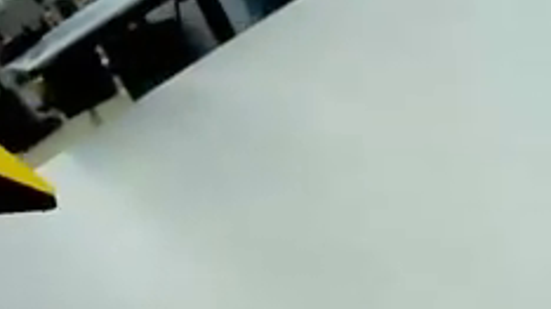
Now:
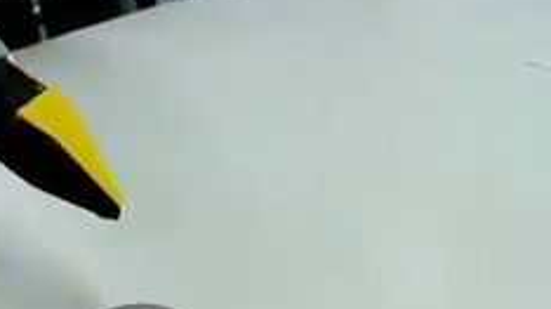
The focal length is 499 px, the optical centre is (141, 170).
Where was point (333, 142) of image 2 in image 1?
[468, 136]
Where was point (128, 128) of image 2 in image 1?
[266, 169]
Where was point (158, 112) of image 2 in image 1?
[289, 145]
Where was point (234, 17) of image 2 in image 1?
[318, 27]
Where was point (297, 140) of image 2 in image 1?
[435, 142]
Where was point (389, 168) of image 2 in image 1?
[529, 148]
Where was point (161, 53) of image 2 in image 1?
[264, 82]
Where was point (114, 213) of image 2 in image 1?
moved
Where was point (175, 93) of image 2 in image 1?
[297, 121]
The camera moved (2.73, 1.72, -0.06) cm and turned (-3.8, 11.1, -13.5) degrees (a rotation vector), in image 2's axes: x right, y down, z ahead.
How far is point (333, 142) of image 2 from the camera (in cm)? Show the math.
In image 1: (468, 136)
Lens distortion: too large to triangulate
Depth ≈ 25.9 cm
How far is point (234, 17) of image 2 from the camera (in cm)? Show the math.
In image 1: (318, 27)
Lens distortion: too large to triangulate
Depth ≈ 53.1 cm
